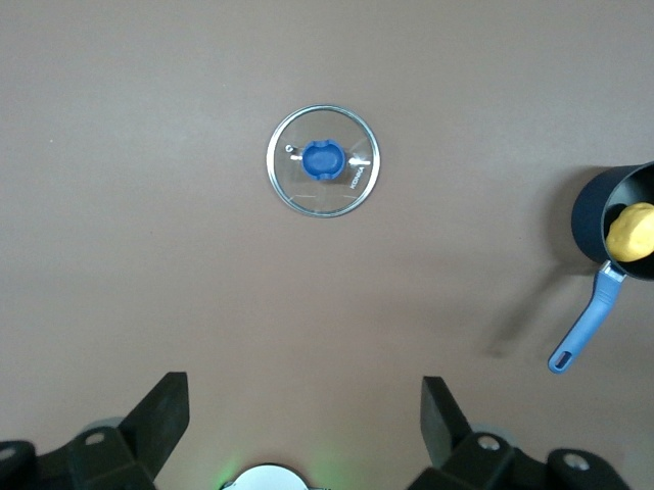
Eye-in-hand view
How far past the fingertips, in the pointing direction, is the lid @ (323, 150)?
41.8 cm
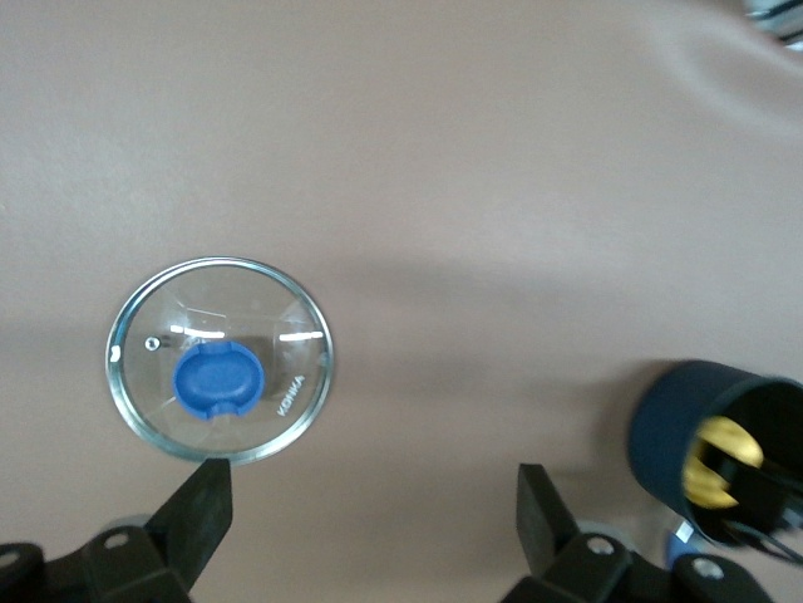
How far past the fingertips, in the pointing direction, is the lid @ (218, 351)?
18.6 cm
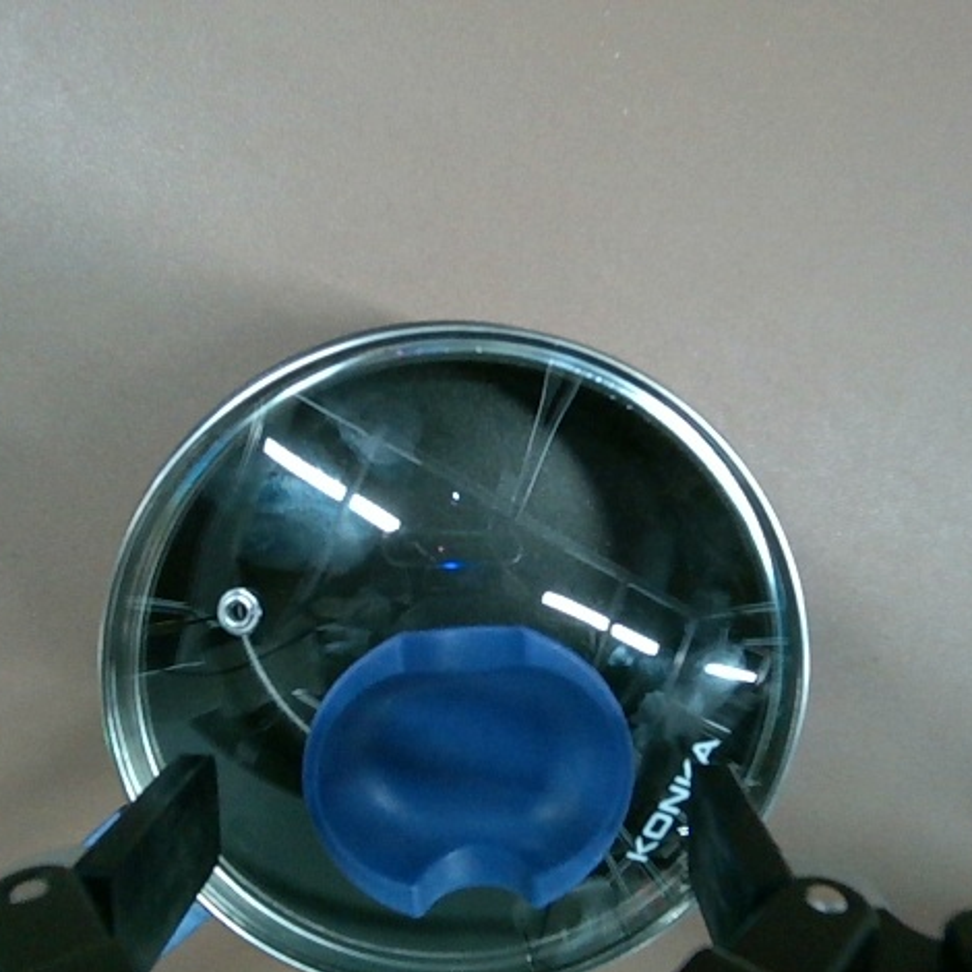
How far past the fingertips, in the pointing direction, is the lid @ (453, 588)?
6.2 cm
